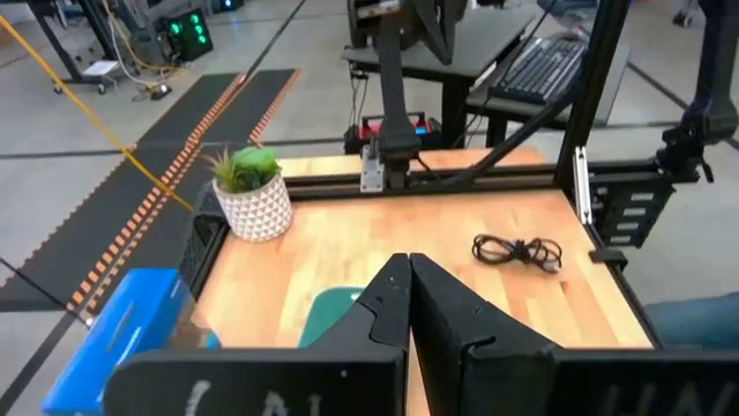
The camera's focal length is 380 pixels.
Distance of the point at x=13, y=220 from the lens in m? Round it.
About 2.3 m.
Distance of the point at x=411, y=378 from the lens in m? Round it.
About 0.5 m.
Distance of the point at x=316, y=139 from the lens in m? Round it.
About 2.9 m.
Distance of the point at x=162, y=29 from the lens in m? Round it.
About 4.5 m.
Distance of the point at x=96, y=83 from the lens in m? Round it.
About 4.0 m.
